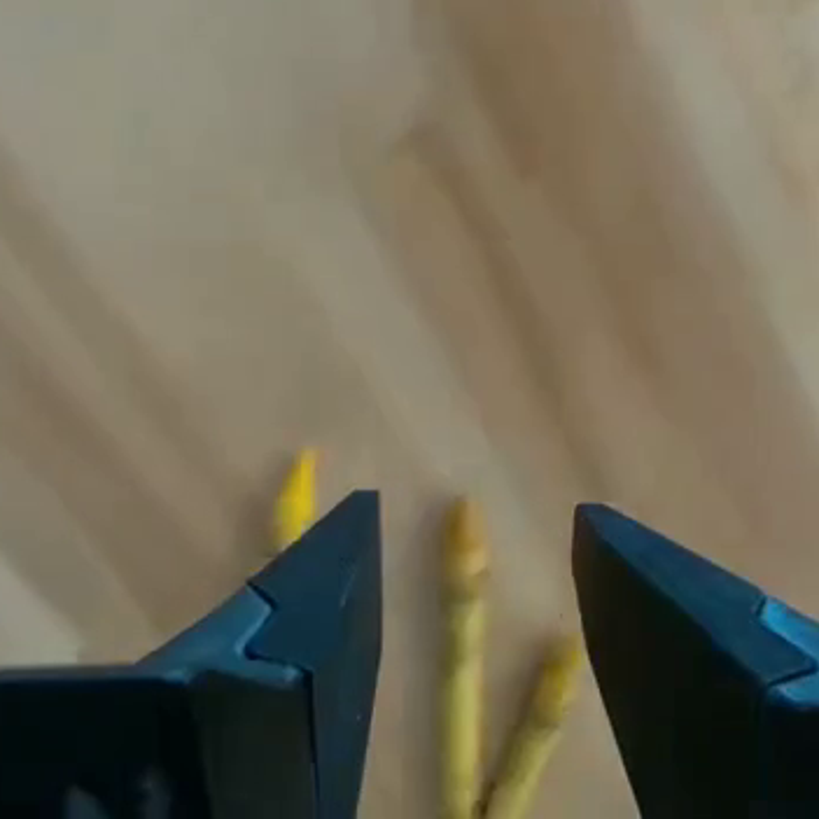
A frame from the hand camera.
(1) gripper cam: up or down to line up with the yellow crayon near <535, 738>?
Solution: down
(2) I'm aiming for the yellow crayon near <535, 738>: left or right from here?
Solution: right
